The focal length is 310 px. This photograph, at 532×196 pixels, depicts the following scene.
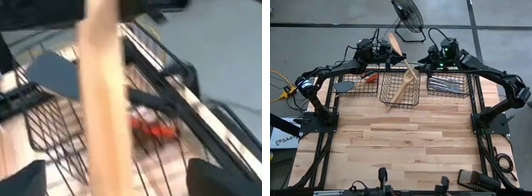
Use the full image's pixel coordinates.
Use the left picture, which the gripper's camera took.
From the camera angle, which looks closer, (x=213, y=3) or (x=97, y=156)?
(x=97, y=156)

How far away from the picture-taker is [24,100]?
628 mm

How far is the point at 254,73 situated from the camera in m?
1.845

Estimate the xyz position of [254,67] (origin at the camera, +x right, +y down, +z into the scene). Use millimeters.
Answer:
(716, -177, 1888)

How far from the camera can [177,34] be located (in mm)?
2360

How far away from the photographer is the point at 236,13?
2.390 m

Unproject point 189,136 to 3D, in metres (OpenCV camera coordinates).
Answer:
(0.087, 0.060, 0.475)

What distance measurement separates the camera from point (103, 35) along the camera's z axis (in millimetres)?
126

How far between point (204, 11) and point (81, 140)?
224.2 cm

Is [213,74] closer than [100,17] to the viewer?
No

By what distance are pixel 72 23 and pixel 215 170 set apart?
0.080 metres

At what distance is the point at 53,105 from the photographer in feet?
2.007

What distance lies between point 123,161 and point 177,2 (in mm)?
133

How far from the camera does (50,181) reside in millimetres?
467

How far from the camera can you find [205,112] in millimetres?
495

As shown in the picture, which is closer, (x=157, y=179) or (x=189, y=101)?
(x=157, y=179)

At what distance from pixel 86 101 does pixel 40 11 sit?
0.046 metres
